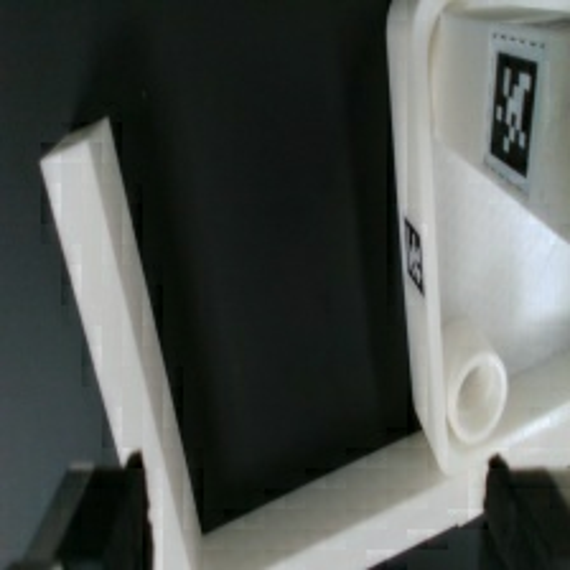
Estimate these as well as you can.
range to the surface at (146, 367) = 19.8cm
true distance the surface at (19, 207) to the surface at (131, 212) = 5.3cm
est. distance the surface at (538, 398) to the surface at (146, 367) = 22.2cm
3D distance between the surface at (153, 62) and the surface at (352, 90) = 9.8cm
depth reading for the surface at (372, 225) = 22.4cm
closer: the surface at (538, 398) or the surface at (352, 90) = the surface at (352, 90)
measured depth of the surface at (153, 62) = 19.1cm
